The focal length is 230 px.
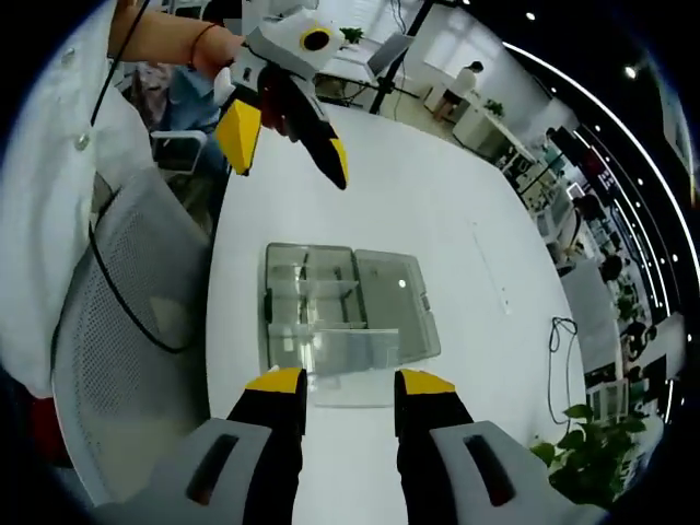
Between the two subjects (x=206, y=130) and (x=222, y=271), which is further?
(x=206, y=130)

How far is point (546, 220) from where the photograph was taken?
4.823 feet

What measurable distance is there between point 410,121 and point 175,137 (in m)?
3.191

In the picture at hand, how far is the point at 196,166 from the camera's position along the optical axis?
76.6 centimetres

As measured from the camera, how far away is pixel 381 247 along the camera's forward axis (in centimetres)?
39.7

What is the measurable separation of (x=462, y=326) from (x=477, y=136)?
3.900 meters

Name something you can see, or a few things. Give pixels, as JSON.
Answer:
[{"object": "clear divider", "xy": [348, 371]}]

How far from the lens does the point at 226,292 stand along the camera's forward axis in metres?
0.272

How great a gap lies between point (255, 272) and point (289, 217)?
4.52 inches

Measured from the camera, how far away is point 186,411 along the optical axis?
16.7 centimetres

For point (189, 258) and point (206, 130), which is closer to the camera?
point (189, 258)

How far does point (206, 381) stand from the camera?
0.223m

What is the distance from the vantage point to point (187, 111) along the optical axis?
57.7 cm

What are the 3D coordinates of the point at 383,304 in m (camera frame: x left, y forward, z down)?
(-0.045, 0.317, 0.050)

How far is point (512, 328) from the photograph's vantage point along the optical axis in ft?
1.409

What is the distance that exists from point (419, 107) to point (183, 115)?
4365 mm

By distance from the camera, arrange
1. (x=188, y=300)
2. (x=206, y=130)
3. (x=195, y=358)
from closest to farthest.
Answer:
1. (x=195, y=358)
2. (x=188, y=300)
3. (x=206, y=130)

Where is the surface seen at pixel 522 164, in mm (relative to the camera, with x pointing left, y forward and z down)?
(-2948, 2876, -1782)
